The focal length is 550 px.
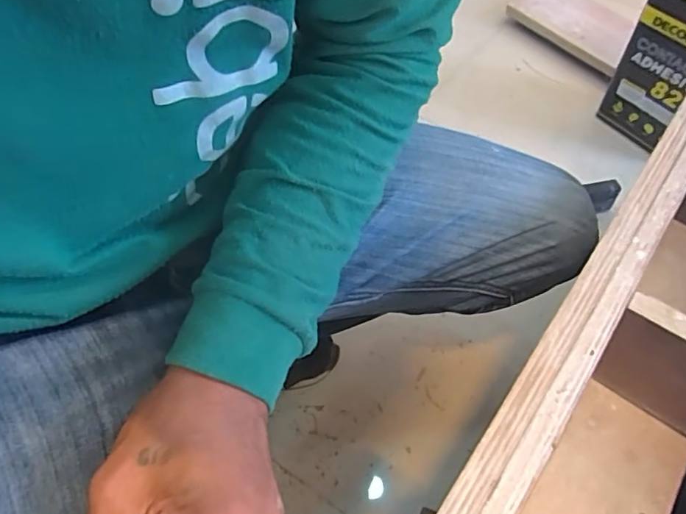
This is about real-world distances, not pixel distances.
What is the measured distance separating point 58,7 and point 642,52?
33.94 inches

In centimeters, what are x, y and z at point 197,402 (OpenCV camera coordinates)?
(-7.0, 7.2, 27.4)

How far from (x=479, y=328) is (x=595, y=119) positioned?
1.617 feet

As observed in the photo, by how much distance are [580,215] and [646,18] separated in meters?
0.506

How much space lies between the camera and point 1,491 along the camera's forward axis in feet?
0.917

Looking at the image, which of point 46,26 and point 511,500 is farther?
point 511,500

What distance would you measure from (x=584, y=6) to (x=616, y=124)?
0.310 m

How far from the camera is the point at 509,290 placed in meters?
0.485

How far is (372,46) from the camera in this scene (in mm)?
316

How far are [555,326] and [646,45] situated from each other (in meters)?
0.669

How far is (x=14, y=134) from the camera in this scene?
0.251 meters

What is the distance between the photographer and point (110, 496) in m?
0.253

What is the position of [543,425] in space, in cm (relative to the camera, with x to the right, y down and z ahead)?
(12.7, 10.6, 33.3)

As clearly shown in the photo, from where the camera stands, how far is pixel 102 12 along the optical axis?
0.226 meters

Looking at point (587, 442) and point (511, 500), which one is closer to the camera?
point (511, 500)

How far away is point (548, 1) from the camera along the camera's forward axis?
1.090 metres

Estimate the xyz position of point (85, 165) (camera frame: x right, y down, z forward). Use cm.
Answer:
(-12.6, -4.5, 28.4)

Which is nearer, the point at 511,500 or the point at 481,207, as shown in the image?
the point at 511,500

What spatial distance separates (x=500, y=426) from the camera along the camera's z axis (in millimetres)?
316

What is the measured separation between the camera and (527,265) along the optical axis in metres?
0.474

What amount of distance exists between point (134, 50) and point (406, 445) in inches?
20.27

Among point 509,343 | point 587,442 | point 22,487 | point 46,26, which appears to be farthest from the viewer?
point 509,343

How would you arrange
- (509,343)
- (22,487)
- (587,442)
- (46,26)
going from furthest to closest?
(509,343) > (587,442) > (22,487) > (46,26)
